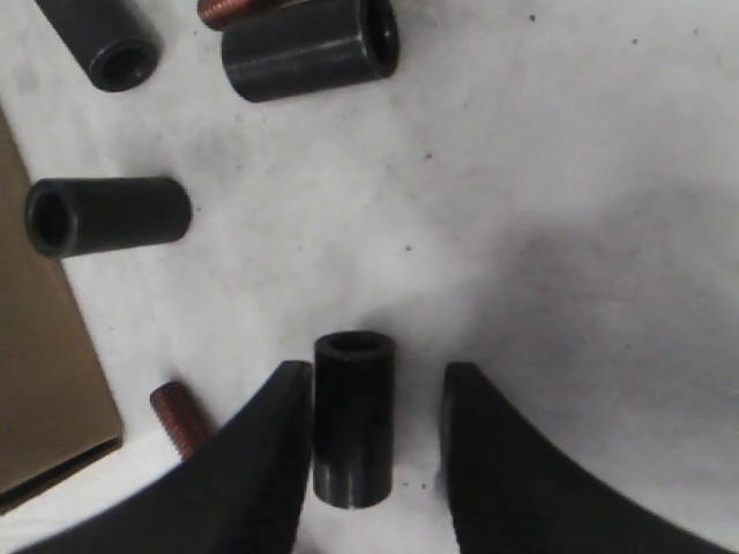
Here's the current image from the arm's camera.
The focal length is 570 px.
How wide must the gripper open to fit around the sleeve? Roughly 16 mm
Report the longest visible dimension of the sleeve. Roughly 36 mm
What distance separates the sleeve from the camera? Roughly 114 mm
